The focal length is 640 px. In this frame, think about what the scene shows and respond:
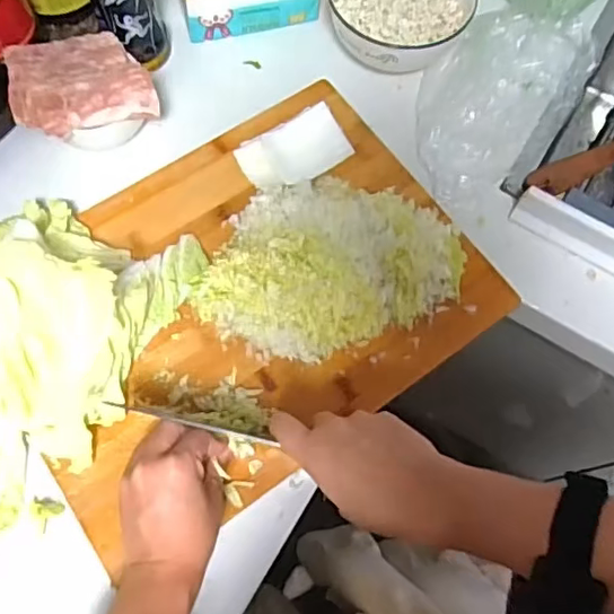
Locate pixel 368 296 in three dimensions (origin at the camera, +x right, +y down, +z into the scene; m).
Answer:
(0.053, -0.009, 0.550)

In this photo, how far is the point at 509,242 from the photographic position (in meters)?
0.639

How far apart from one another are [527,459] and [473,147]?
0.861 metres

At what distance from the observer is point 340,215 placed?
562 millimetres

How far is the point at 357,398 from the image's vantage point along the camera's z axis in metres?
0.548

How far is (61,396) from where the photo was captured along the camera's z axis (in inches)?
20.81

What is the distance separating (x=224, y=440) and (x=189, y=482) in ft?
0.236

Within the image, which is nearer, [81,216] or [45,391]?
[45,391]

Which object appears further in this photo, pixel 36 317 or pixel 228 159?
pixel 228 159

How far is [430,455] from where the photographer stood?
0.396 metres

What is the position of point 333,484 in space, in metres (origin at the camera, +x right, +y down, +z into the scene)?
(0.017, 0.114, 0.420)

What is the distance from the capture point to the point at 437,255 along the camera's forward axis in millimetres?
578

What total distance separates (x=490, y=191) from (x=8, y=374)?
47.3 centimetres

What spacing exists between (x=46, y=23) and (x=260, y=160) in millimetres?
281

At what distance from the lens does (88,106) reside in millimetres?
582

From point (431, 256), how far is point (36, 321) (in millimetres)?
341

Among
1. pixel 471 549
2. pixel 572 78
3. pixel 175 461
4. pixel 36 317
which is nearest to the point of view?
pixel 471 549

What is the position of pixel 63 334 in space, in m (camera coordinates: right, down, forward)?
(-0.199, 0.022, 0.531)

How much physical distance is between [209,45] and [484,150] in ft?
1.032

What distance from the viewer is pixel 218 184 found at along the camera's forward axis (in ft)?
1.994

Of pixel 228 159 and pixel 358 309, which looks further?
pixel 228 159

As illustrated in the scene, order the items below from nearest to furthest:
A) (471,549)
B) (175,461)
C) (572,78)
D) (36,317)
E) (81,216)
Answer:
(471,549)
(175,461)
(36,317)
(81,216)
(572,78)

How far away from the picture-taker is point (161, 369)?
1.809ft
